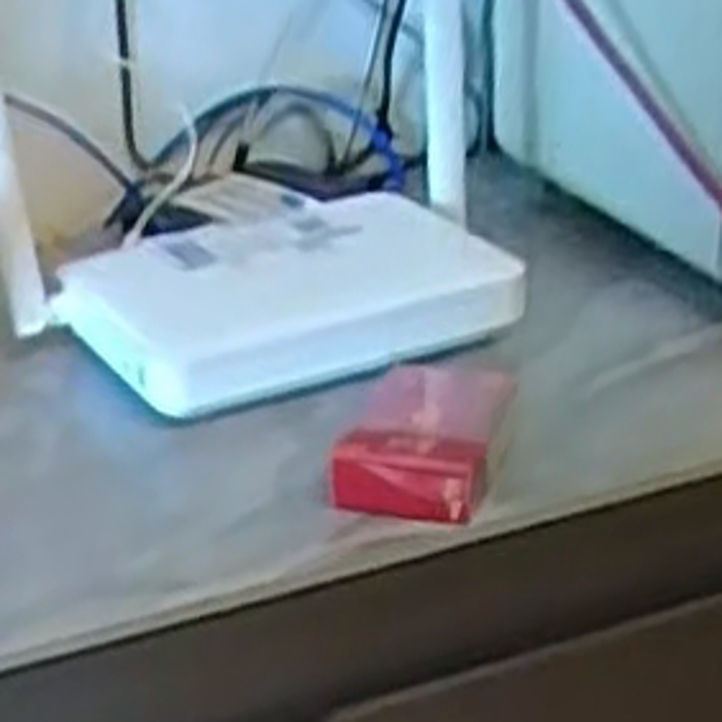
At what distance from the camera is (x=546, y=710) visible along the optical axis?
0.738m

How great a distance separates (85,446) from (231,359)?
8.0cm

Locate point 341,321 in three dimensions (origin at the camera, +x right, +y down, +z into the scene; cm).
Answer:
(-0.9, -1.8, 76.1)

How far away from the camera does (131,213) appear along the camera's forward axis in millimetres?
894

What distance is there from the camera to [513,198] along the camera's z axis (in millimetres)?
1007

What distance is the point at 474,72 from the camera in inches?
41.07

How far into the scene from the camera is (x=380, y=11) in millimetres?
980

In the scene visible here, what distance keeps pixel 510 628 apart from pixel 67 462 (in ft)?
0.697

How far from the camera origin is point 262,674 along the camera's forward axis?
66.5 centimetres

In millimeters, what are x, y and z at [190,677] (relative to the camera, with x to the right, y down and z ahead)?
(-66, 123, 643)

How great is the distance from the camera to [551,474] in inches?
28.93

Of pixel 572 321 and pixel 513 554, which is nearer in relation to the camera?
pixel 513 554

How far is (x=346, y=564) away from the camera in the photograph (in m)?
0.646

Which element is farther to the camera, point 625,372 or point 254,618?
point 625,372

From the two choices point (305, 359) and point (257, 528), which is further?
point (305, 359)

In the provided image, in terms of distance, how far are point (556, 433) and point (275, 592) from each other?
0.575 ft

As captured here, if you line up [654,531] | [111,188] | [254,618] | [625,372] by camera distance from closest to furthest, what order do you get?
[254,618] → [654,531] → [625,372] → [111,188]

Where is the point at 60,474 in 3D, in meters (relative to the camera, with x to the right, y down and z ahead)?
(-0.135, 0.051, 0.749)

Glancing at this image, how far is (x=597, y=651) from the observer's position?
0.733 meters

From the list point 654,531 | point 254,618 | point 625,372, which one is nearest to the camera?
point 254,618

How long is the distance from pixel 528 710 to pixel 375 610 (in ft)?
0.350

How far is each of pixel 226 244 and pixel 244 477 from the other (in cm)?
14.5

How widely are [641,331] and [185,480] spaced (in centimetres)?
23.4
